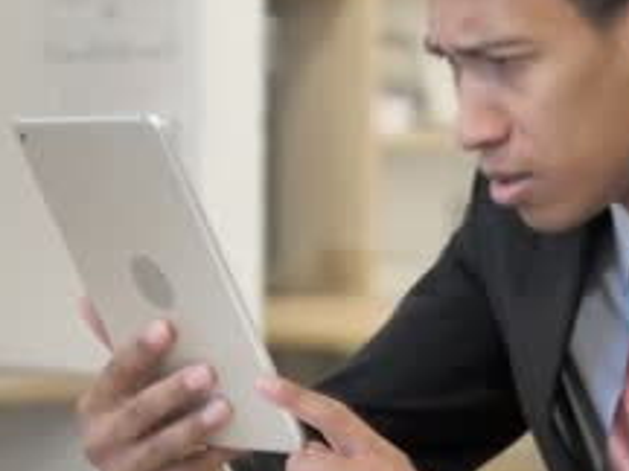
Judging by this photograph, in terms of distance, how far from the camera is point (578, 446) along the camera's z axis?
2.42 m

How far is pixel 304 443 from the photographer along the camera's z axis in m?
2.05

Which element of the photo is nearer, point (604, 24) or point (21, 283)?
point (604, 24)

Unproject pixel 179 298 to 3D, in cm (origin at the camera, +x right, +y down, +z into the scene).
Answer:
(-9, 4, 206)

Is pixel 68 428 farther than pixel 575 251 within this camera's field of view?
Yes

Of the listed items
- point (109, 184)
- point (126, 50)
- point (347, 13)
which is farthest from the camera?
point (347, 13)

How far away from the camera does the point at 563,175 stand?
225 centimetres

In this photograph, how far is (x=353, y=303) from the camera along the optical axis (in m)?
5.86

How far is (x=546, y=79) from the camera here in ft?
7.30

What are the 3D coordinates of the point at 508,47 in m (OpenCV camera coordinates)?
(0.14, -0.14, 2.21)

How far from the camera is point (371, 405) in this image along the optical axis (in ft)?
8.39

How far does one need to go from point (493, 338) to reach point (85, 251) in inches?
21.8

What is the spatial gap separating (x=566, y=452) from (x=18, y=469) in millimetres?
2538

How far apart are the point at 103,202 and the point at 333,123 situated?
410cm

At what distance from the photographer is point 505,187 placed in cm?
226

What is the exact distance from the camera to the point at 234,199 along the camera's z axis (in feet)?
15.0

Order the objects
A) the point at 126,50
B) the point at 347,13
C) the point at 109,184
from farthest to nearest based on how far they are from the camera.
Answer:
the point at 347,13, the point at 126,50, the point at 109,184

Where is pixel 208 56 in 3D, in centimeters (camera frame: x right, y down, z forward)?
(-16, -26, 452)

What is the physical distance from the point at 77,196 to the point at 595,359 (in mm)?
504

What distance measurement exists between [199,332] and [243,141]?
251 cm

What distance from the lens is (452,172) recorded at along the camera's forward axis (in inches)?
248

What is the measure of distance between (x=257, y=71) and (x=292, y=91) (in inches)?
66.2
